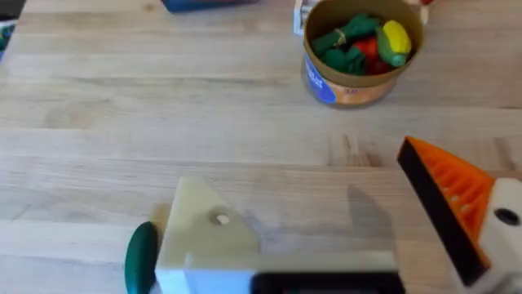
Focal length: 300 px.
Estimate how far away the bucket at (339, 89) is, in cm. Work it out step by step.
Actual size ≈ 14.7 cm
Edge pixels: (305, 53), (417, 53)
Apparent size = 417 - 305 = 112 px
Depth = focal length * actual size / apparent size = 300 * 14.7 / 112 = 39.4 cm
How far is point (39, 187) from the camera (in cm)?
44.2
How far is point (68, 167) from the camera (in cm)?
45.3
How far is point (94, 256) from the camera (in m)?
0.39
